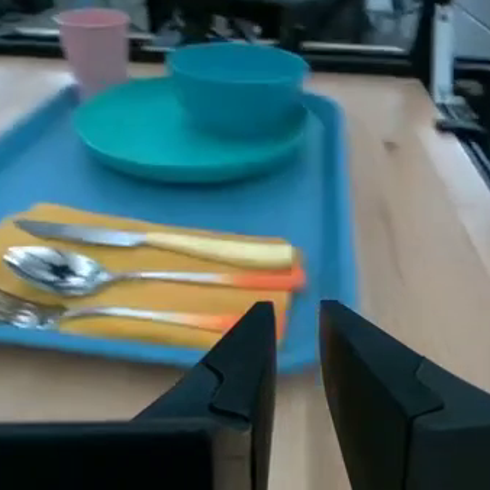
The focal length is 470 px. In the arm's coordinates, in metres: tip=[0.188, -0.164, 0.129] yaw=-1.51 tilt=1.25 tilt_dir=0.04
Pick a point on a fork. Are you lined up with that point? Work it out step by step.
Fork: pixel (13, 312)
Spot straight below the gripper: below the picture
Error right in the picture ≈ -0.151 m
Error up in the picture ≈ 0.126 m
Picture right, in the arm's axes = (cos(yaw), sin(yaw)) = (cos(-1.51), sin(-1.51)) = (0.061, -0.998)
Picture up, in the arm's axes = (-sin(yaw), cos(yaw)) = (0.998, 0.061)
Move = error right * picture right + error up * picture up = -0.151 * (0.061, -0.998) + 0.126 * (0.998, 0.061) = (0.117, 0.158) m
Target = tip + move = (0.188, -0.164) + (0.117, 0.158) = (0.305, -0.006) m
Length of the move = sqrt(0.117^2 + 0.158^2) = 0.197 m
Lined up (within 0.02 m)? 0.197 >= 0.02, so no
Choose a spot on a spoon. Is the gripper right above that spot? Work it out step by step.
Spoon: pixel (73, 270)
Spot straight below the gripper: below the picture
Error right in the picture ≈ -0.121 m
Error up in the picture ≈ 0.158 m
Picture right, in the arm's axes = (cos(yaw), sin(yaw)) = (cos(-1.51), sin(-1.51)) = (0.061, -0.998)
Picture up, in the arm's axes = (-sin(yaw), cos(yaw)) = (0.998, 0.061)
Move = error right * picture right + error up * picture up = -0.121 * (0.061, -0.998) + 0.158 * (0.998, 0.061) = (0.150, 0.130) m
Target = tip + move = (0.188, -0.164) + (0.150, 0.130) = (0.338, -0.034) m
Length of the move = sqrt(0.150^2 + 0.130^2) = 0.198 m
Lined up (within 0.02 m)? 0.198 >= 0.02, so no
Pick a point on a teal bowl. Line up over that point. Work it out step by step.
Teal bowl: pixel (238, 86)
Spot straight below the gripper: below the picture
Error right in the picture ≈ -0.017 m
Error up in the picture ≈ 0.361 m
Picture right, in the arm's axes = (cos(yaw), sin(yaw)) = (cos(-1.51), sin(-1.51)) = (0.061, -0.998)
Picture up, in the arm's axes = (-sin(yaw), cos(yaw)) = (0.998, 0.061)
Move = error right * picture right + error up * picture up = -0.017 * (0.061, -0.998) + 0.361 * (0.998, 0.061) = (0.359, 0.039) m
Target = tip + move = (0.188, -0.164) + (0.359, 0.039) = (0.547, -0.125) m
Length of the move = sqrt(0.359^2 + 0.039^2) = 0.361 m
Lined up before moving (within 0.02 m)? 0.361 >= 0.02, so no
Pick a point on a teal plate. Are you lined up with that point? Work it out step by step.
Teal plate: pixel (131, 141)
Spot straight below the gripper: below the picture
Error right in the picture ≈ -0.129 m
Error up in the picture ≈ 0.382 m
Picture right, in the arm's axes = (cos(yaw), sin(yaw)) = (cos(-1.51), sin(-1.51)) = (0.061, -0.998)
Picture up, in the arm's axes = (-sin(yaw), cos(yaw)) = (0.998, 0.061)
Move = error right * picture right + error up * picture up = -0.129 * (0.061, -0.998) + 0.382 * (0.998, 0.061) = (0.373, 0.152) m
Target = tip + move = (0.188, -0.164) + (0.373, 0.152) = (0.561, -0.012) m
Length of the move = sqrt(0.373^2 + 0.152^2) = 0.403 m
Lined up (within 0.02 m)? 0.403 >= 0.02, so no
